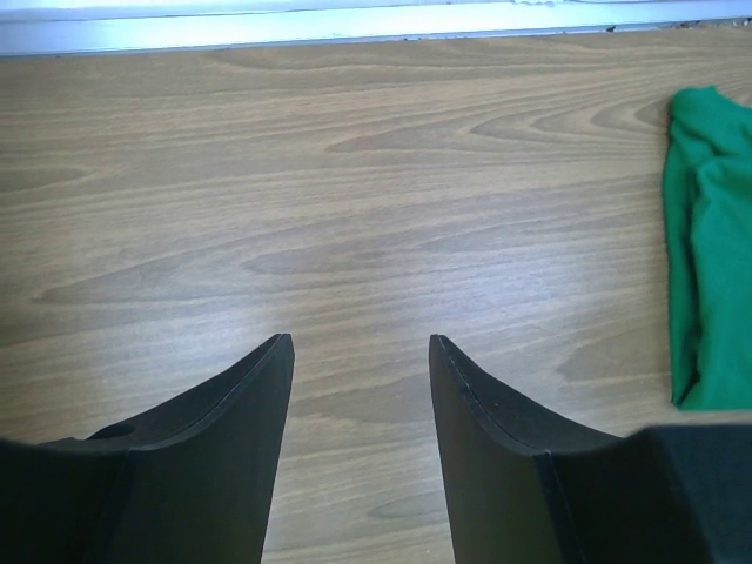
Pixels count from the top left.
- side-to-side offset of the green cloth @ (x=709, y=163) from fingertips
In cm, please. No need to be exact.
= 24 right
